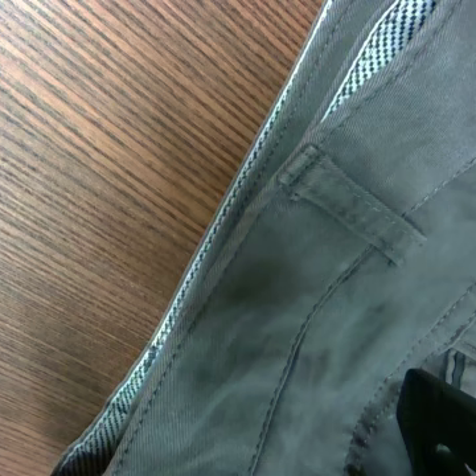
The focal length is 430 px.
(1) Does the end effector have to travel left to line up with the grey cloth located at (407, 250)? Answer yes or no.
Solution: no
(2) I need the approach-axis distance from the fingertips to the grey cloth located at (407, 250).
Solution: approx. 6 cm
